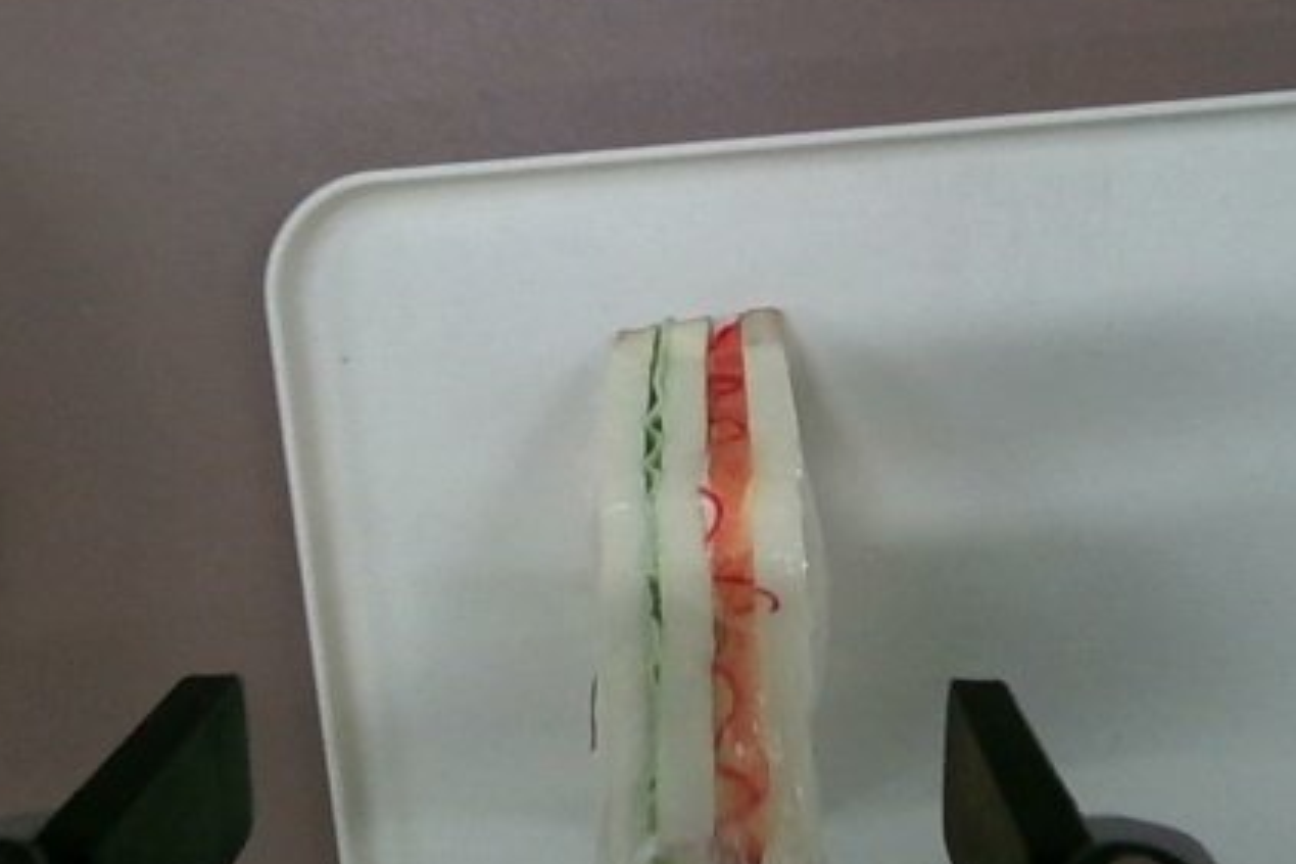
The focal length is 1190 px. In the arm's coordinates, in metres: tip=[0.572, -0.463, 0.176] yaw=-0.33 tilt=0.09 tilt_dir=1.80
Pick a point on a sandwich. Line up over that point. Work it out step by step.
Sandwich: pixel (703, 617)
Going straight down, the gripper lands at: (665, 488)
Error right in the image ≈ 0.010 m
Error up in the image ≈ -0.025 m
Image right, in the arm's axes = (cos(yaw), sin(yaw)) = (cos(-0.33), sin(-0.33)) = (0.946, -0.324)
Image up, in the arm's axes = (-sin(yaw), cos(yaw)) = (0.324, 0.946)
Move = error right * image right + error up * image up = 0.010 * (0.946, -0.324) + (-0.025) * (0.324, 0.946) = (0.001, -0.027) m
New position = tip + move = (0.572, -0.463) + (0.001, -0.027) = (0.573, -0.490) m
Length of the move = sqrt(0.001^2 + (-0.027)^2) = 0.027 m
Lined up to begin with (within 0.02 m)? 0.027 >= 0.02, so no
